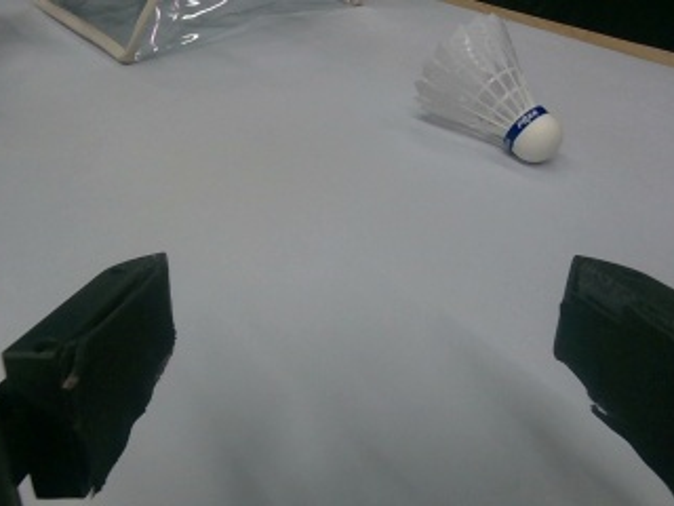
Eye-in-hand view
Seen from the camera, the spot at (456, 275) lies at a depth of nineteen centimetres.
The white feathered shuttlecock at (491, 89) has a depth from the camera of twenty-five centimetres.
As for the spot at (156, 243) and the spot at (437, 144), the farther away is the spot at (437, 144).
Comparing the spot at (430, 285) with the spot at (180, 382), the nearer to the camera is the spot at (180, 382).
The depth at the spot at (441, 135) is twenty-seven centimetres.
